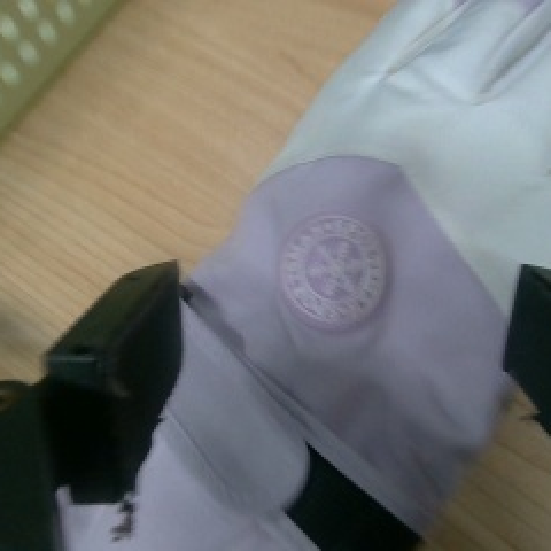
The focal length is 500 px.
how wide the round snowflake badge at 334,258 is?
Close to 2.2 cm.
